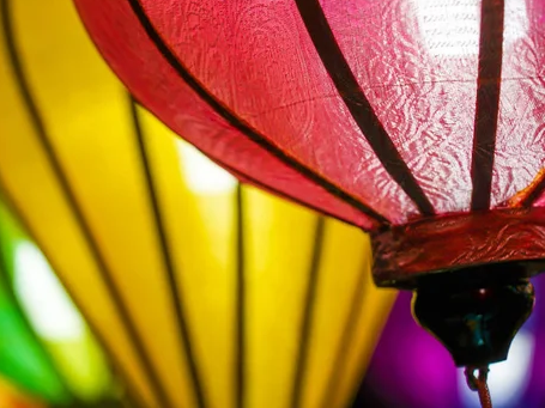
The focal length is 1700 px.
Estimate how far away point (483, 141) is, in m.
0.830
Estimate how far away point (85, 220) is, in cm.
105.0
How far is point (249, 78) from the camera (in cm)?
84.9
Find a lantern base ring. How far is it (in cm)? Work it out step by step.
Location: (473, 312)
Endpoints: (412, 310), (530, 314)
Span in pixels = √((530 - 412)² + (314 - 310)²) = 118 px
Real span ≈ 5.9 cm
Depth = focal length × real span / span in pixels = 1700 × 5.9 / 118 = 85.0 cm
